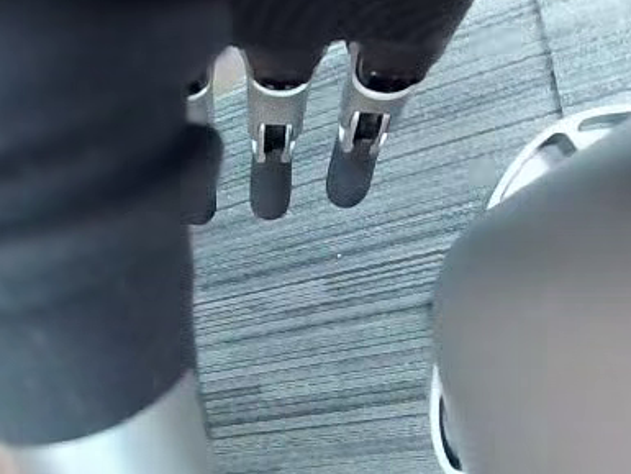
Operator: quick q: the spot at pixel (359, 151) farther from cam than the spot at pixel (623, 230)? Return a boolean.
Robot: true
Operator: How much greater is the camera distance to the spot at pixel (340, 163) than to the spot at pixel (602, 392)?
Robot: 9 cm
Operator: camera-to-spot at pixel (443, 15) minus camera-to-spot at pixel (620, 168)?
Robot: -4 cm
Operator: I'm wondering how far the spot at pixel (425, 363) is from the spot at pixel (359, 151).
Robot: 44 cm
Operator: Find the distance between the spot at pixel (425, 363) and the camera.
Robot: 58 cm
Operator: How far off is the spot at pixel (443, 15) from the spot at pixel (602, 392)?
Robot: 9 cm
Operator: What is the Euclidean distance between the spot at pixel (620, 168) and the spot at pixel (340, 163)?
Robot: 10 cm
